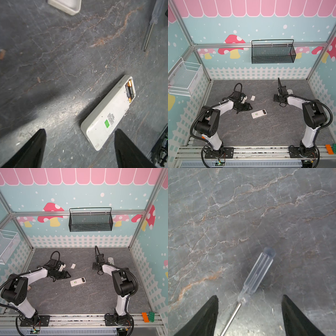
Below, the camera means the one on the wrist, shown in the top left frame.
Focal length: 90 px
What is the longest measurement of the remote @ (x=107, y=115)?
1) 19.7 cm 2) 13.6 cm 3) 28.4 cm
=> 2)
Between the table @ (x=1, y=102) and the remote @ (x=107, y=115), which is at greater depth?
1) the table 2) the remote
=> 2)
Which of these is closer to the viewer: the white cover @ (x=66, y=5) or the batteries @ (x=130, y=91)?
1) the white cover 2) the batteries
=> 1)
